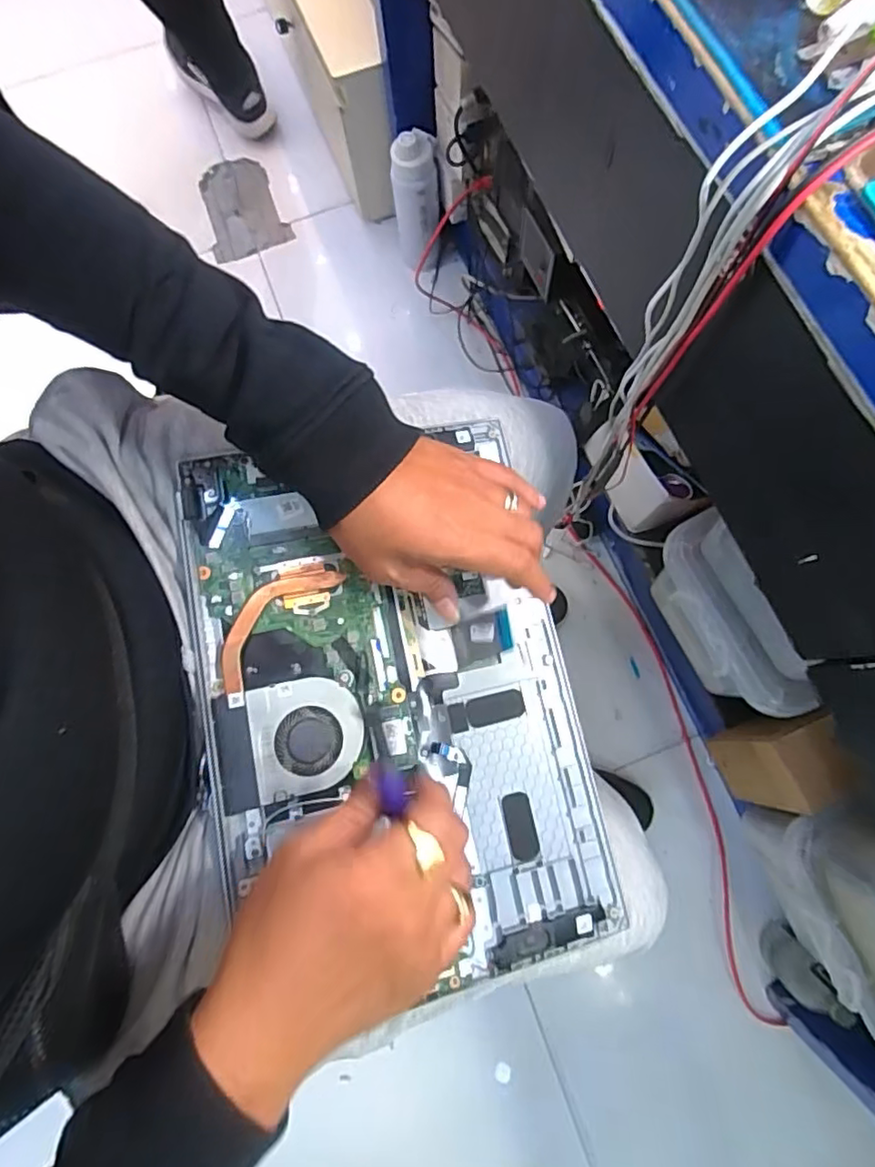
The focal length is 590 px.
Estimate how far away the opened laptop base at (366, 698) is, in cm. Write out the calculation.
Edges: (183, 465), (621, 932)
Real size ≈ 42.3 cm
Size in the image = √((621 − 183)² + (932 − 465)²) = 640 px
Distance = focal length × real size ÷ size in the image = 590 × 42.3 ÷ 640 = 39.0 cm
